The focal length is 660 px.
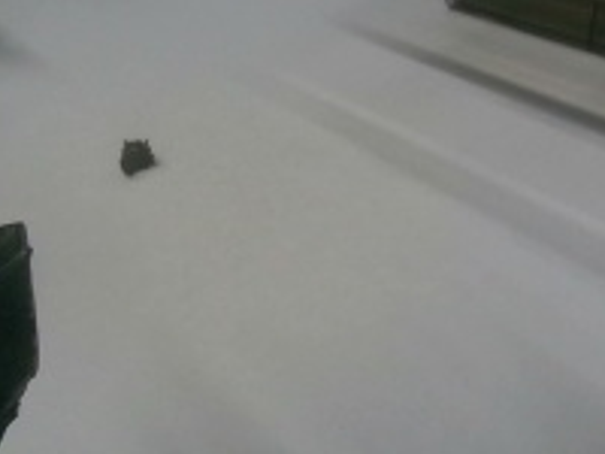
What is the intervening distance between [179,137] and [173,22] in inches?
4.78

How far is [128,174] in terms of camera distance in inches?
10.67

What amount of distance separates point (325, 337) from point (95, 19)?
0.286 meters

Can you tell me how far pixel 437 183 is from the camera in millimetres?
246

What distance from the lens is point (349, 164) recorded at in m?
0.261

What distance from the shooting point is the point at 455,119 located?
0.275m

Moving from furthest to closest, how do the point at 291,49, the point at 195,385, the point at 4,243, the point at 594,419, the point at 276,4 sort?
1. the point at 276,4
2. the point at 291,49
3. the point at 195,385
4. the point at 594,419
5. the point at 4,243

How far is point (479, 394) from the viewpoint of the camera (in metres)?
0.179

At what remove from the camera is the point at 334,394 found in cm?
18.4

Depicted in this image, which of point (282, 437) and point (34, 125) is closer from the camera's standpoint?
point (282, 437)

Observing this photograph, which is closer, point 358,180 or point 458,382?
point 458,382

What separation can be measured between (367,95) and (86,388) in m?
0.176

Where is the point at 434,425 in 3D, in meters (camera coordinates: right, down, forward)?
(0.034, 0.052, 0.173)

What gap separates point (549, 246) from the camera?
0.707ft

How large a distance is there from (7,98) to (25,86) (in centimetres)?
1.2

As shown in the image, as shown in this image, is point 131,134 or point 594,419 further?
point 131,134

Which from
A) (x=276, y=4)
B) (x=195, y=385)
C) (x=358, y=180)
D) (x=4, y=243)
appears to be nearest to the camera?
(x=4, y=243)

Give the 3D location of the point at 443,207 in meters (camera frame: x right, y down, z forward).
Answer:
(0.050, -0.007, 0.236)

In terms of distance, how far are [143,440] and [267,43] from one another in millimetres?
229

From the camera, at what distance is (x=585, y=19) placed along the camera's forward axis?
29.6 centimetres

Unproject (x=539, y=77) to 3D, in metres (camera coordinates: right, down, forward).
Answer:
(0.105, -0.067, 0.292)

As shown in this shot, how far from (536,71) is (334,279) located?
15.2 centimetres

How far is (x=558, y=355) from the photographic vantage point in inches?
7.28
